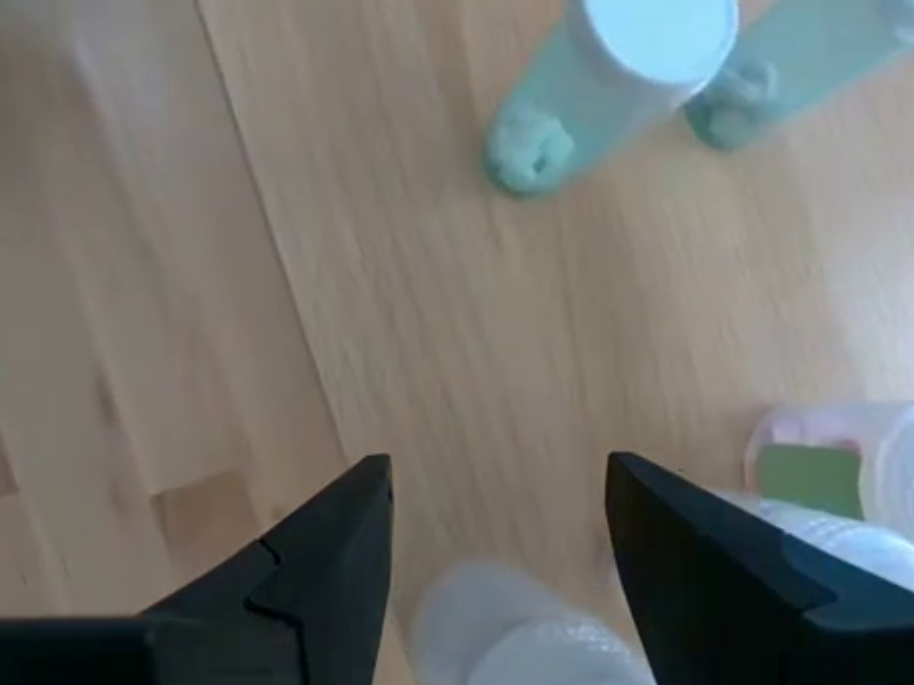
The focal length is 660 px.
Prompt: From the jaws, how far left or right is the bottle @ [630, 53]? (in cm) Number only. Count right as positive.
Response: 1.6

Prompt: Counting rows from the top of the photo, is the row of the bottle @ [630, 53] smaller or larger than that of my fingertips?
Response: smaller

